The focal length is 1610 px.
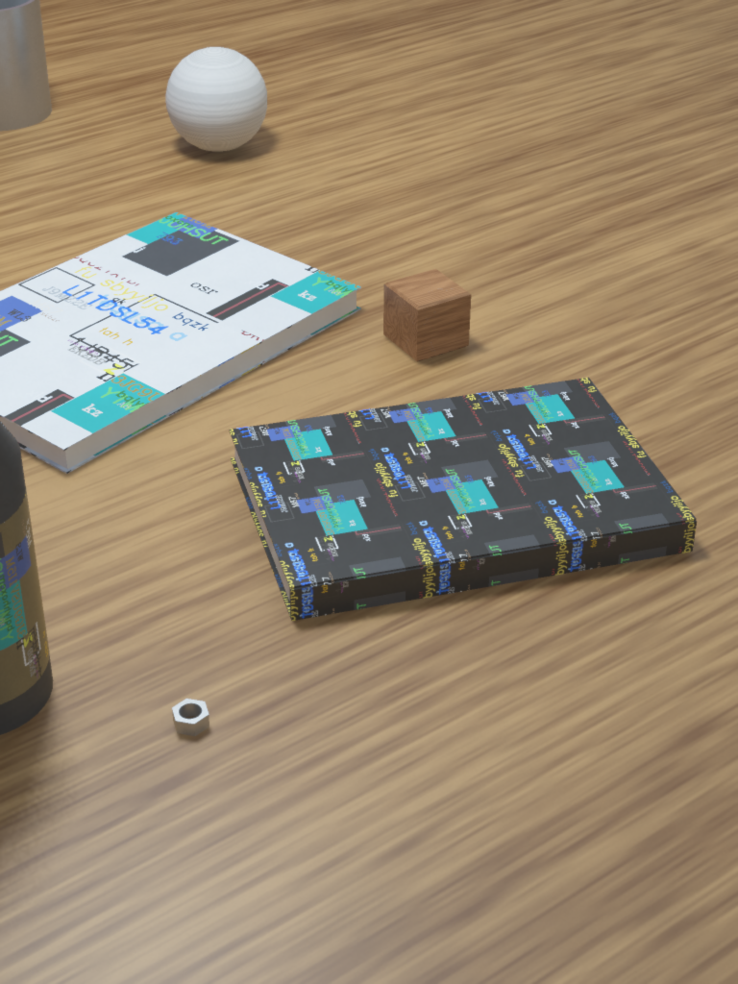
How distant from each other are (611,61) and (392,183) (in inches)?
11.00

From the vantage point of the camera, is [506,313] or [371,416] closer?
[371,416]

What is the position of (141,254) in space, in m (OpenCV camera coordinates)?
(-0.130, -0.136, 0.919)

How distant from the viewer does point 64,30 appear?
126.7 cm

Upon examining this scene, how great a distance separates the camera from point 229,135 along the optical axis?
1043 mm

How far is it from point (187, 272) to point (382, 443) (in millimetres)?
208

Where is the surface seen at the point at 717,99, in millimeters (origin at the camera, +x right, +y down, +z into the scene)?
(250, -281, 1155)

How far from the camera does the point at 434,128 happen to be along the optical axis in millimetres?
1109

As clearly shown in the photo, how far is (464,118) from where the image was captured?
1.123m

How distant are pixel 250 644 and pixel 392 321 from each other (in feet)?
0.839

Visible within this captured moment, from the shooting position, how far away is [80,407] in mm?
784

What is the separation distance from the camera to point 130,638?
66.4 cm

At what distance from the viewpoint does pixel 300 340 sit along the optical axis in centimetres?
86.5

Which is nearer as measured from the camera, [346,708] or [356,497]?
[346,708]

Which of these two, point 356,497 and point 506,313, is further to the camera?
point 506,313

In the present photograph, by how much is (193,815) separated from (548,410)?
291 millimetres

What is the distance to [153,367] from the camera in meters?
0.816
